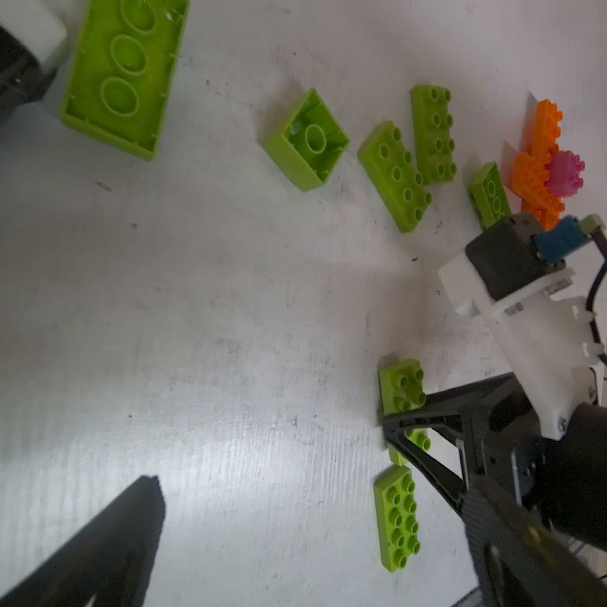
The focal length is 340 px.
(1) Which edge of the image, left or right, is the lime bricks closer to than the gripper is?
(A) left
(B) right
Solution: A
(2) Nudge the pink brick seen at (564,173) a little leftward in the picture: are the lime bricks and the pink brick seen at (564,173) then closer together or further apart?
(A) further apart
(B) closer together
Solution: B
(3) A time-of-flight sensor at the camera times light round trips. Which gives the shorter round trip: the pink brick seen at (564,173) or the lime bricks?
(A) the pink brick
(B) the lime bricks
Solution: B
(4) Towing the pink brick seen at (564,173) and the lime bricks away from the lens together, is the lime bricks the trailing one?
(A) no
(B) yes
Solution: B
